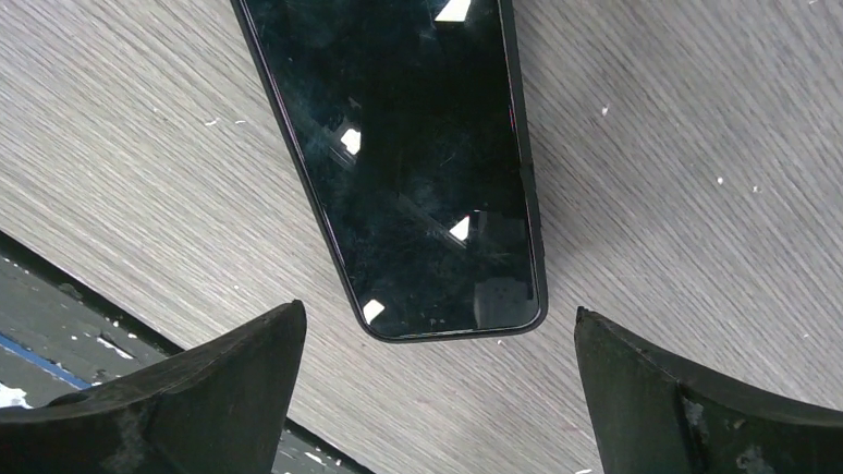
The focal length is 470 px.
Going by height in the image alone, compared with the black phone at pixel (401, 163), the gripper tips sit lower.
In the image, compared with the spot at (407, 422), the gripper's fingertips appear higher.
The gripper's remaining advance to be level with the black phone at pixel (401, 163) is 4 centimeters.
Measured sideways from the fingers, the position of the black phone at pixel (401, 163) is 1 centimeter left.
